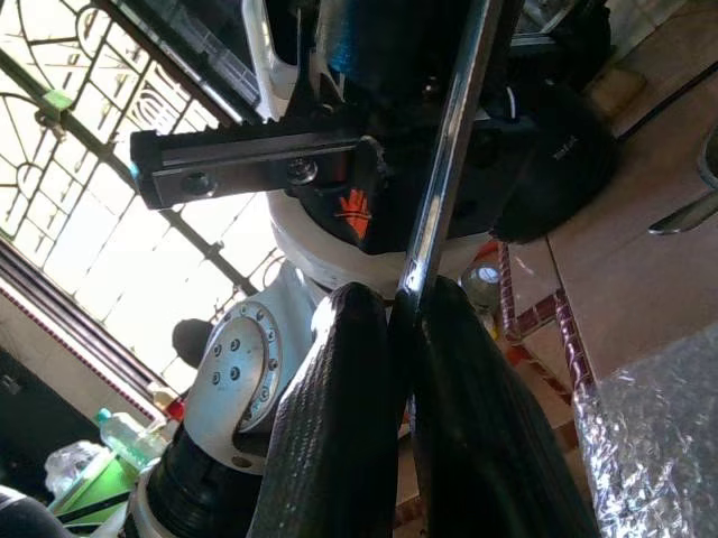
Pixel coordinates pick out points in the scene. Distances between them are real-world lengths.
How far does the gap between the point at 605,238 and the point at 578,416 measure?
0.175 meters

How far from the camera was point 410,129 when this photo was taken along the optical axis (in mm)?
85

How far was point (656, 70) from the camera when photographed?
549 mm

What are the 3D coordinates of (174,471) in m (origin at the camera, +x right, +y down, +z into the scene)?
(-0.084, 0.097, 0.210)

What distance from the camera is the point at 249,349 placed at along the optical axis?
7.63 inches

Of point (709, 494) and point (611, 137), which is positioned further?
point (611, 137)

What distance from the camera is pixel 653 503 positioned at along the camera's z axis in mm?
175

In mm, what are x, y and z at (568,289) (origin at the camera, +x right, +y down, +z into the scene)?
(164, 21, 346)

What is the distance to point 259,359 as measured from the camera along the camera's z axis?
19.0 centimetres

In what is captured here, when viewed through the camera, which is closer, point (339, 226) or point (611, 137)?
point (339, 226)

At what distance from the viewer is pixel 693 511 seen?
0.162 m

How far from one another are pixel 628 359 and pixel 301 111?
0.732 ft

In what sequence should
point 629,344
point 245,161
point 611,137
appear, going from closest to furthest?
point 245,161 < point 629,344 < point 611,137

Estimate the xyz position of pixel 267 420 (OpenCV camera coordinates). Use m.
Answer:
(-0.037, 0.066, 0.187)

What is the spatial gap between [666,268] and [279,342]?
239 mm

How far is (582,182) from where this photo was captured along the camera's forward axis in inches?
16.59

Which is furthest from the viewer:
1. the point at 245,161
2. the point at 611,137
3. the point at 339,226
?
the point at 611,137

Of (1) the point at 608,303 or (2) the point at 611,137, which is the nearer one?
(1) the point at 608,303

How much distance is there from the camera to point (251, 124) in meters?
0.090

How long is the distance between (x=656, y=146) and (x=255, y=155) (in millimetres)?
438

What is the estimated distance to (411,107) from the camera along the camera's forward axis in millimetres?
82

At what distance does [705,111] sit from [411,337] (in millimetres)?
441

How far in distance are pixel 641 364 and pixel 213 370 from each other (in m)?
0.210
